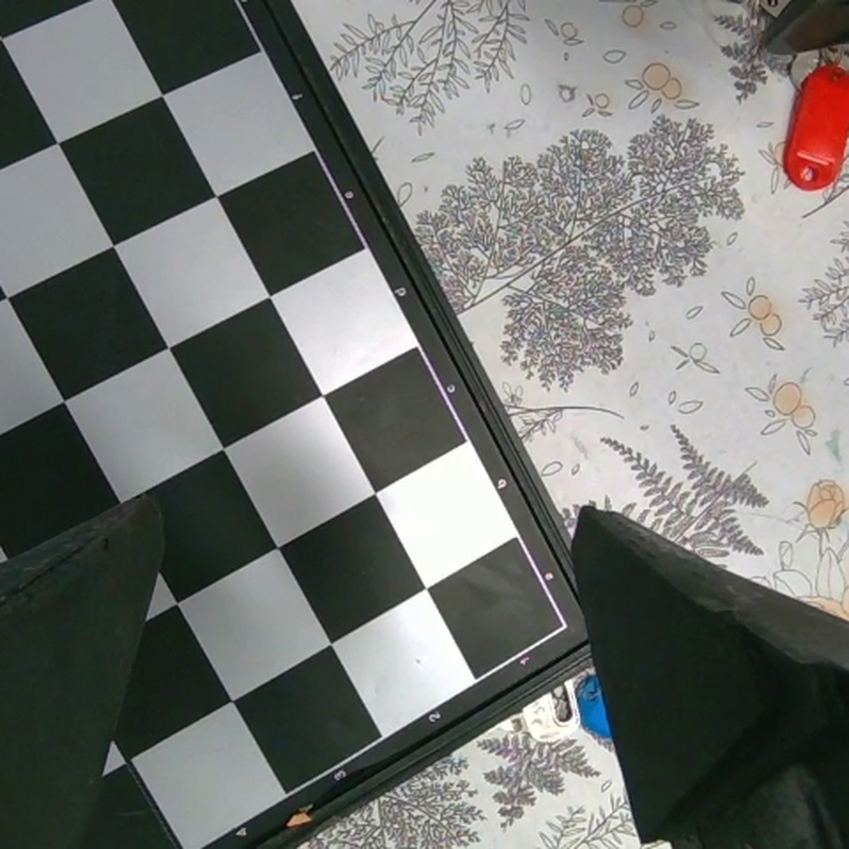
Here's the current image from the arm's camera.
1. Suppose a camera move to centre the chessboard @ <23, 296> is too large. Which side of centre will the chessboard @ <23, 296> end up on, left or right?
Right.
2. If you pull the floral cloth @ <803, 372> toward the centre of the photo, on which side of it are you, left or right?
Left.
